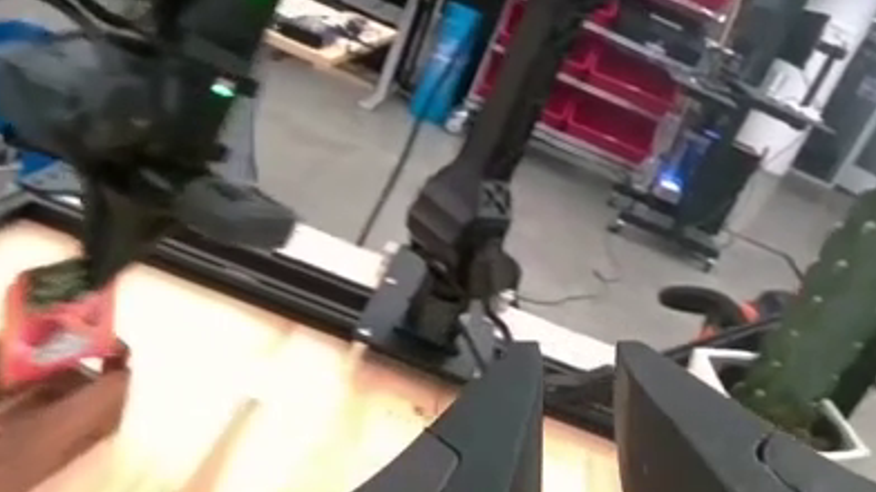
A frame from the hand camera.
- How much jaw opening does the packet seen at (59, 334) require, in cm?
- 6.0 centimeters.
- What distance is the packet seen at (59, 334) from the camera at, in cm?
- 39.5 centimeters.
